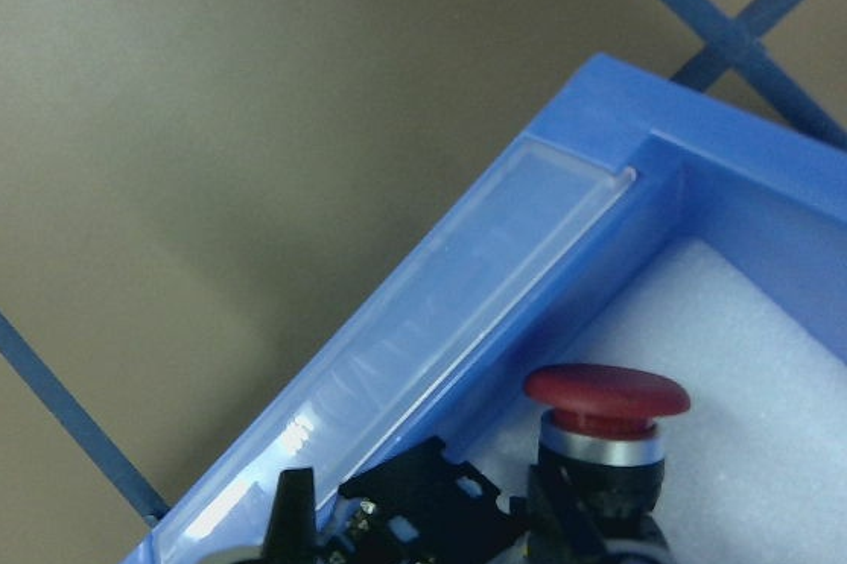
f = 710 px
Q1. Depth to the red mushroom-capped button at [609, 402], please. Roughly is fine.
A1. About 16 cm.

